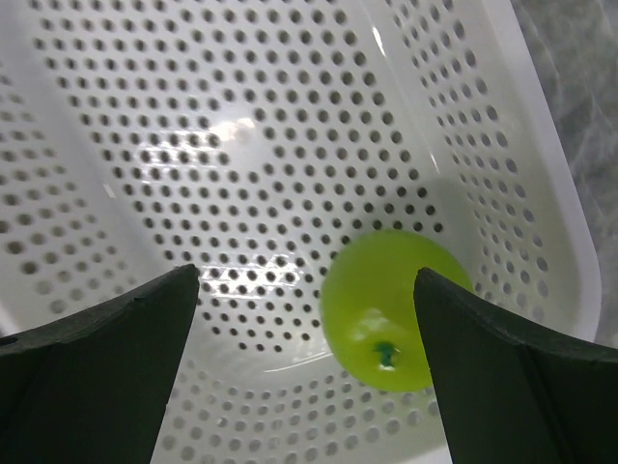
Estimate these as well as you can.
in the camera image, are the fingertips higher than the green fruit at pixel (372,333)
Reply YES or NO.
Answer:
YES.
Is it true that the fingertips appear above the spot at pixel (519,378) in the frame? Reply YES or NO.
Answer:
YES.
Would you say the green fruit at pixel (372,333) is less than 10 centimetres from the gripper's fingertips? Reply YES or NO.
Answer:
YES.
